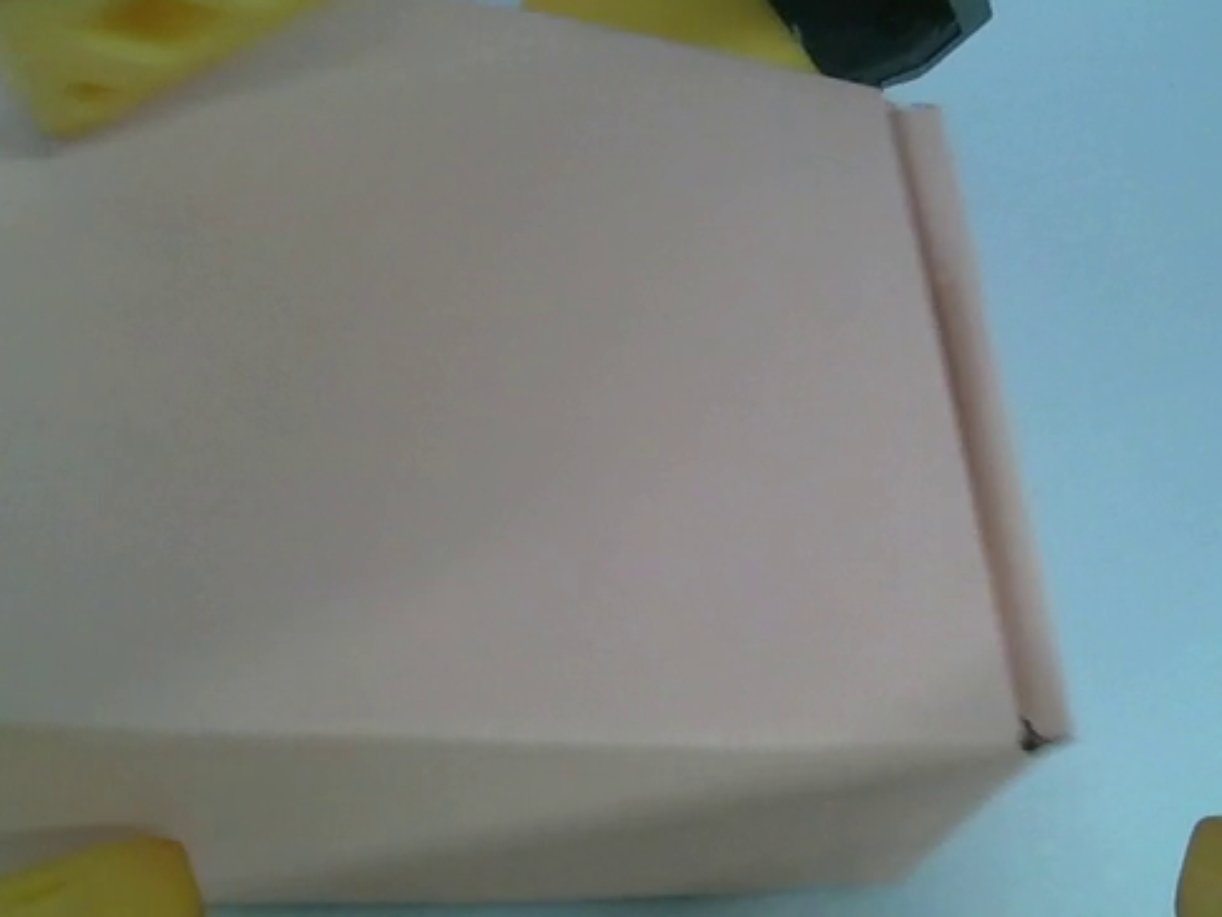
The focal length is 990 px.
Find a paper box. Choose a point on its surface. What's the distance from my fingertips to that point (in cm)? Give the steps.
Where the fingertips would meet: pixel (671, 885), depth ≈ 9.3 cm
Paper box: pixel (402, 642), depth ≈ 8.6 cm
Ahead = object depth − fingertip depth = 8.6 − 9.3 = -0.7 cm
Right of the fingertips ≈ -2.3 cm
Down from the fingertips ≈ -2.4 cm
Distance = √(ahead² + right² + down²) = √((-0.7)² + (-2.3)² + (-2.4)²) = 3.4 cm
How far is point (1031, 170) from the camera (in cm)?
23.0
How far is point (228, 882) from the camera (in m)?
0.106
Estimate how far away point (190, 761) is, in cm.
8.2
